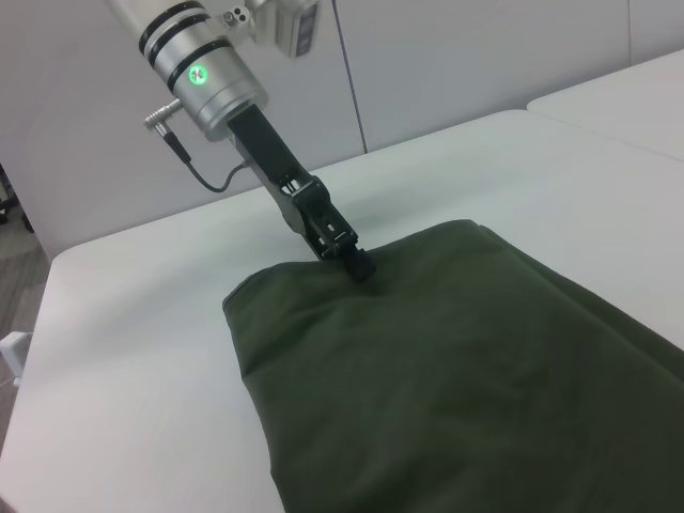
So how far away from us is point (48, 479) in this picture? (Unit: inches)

About 16.0 in.

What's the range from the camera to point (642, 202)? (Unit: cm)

About 53.9 cm.

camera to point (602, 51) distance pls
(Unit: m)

About 0.872 m.

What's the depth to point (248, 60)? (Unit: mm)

About 764 mm.

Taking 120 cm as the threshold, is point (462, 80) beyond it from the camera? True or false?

False.

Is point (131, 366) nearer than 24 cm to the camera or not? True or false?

False.

